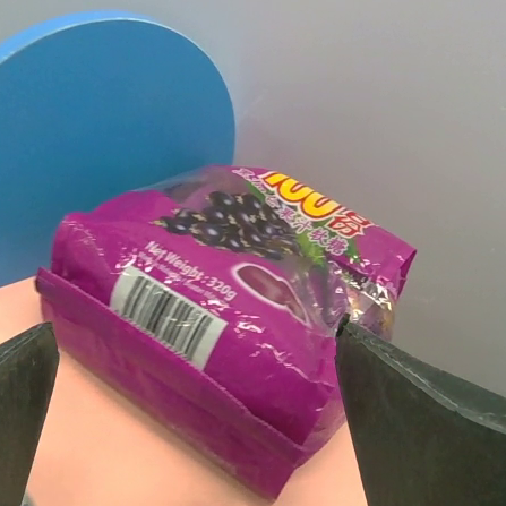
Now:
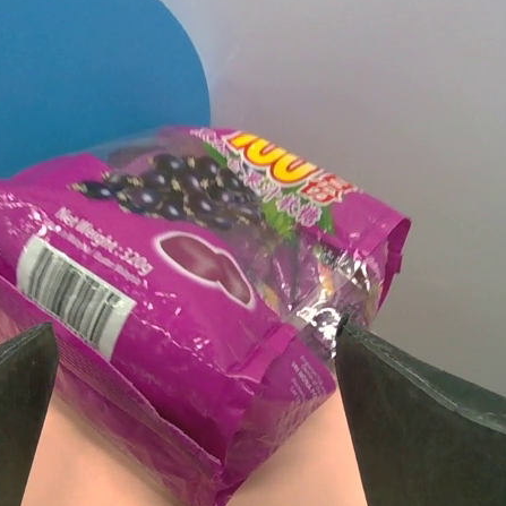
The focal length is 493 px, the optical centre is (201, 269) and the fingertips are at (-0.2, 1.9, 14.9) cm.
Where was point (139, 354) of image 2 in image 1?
[231, 365]
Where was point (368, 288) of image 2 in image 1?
[389, 308]
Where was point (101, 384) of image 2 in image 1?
[191, 390]
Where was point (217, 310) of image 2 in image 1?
[291, 329]
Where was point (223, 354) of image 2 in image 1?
[302, 364]
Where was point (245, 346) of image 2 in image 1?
[314, 358]
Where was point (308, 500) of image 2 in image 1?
[347, 484]
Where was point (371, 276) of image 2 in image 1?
[391, 299]
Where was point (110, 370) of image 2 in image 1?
[203, 379]
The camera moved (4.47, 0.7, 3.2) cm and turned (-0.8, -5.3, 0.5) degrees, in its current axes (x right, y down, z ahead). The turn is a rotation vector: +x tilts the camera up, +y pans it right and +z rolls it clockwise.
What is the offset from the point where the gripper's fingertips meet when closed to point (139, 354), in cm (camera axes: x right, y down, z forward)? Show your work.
In image 1: (231, 365)
Lens distortion: small
Corrected for the turn = (231, 365) rotated by (0.8, 5.3, -0.5) degrees = (278, 358)
Disparity in x = 278 − 139 = 139 px
Pixels from centre = 278 − 201 = 77 px
Depth = (focal length × move right − pixels from centre × move ahead) ÷ disparity = (493 × 4.47 − 77 × 3.2) ÷ 139 = (2203.71 − 246.4) ÷ 139 = 1957.31 ÷ 139 = 14.1 cm
Right of the camera = (x − centre x) × depth ÷ focal length = (139 − 201) × 14.1 ÷ 493 = -1.8 cm
Down from the camera = (y − centre y) × depth ÷ focal length = (354 − 269) × 14.1 ÷ 493 = 2.4 cm
From the fingertips = (right, down, depth) − fingertips = (-1.8, 2.4, 14.1) − (-0.2, 1.9, 14.9) = (-1.6, 0.5, -0.8) cm
Would closing now pinch that exact spot? yes
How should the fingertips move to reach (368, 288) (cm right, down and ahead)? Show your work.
In image 1: (389, 308)
Lens distortion: small
Corrected for the turn = (389, 308) rotated by (0.8, 5.3, -0.5) degrees = (443, 301)
Disparity in x = 443 − 368 = 75 px
Pixels from centre = 443 − 201 = 242 px
Depth = (focal length × move right − pixels from centre × move ahead) ÷ disparity = (493 × 4.47 − 242 × 3.2) ÷ 75 = (2203.71 − 774.4) ÷ 75 = 1429.31 ÷ 75 = 19.1 cm
Right of the camera = (x − centre x) × depth ÷ focal length = (368 − 201) × 19.1 ÷ 493 = 6.5 cm
Down from the camera = (y − centre y) × depth ÷ focal length = (288 − 269) × 19.1 ÷ 493 = 0.7 cm
From the fingertips = (right, down, depth) − fingertips = (6.5, 0.7, 19.1) − (-0.2, 1.9, 14.9) = (6.7, -1.2, 4.2) cm
Would closing now pinch that exact spot? no
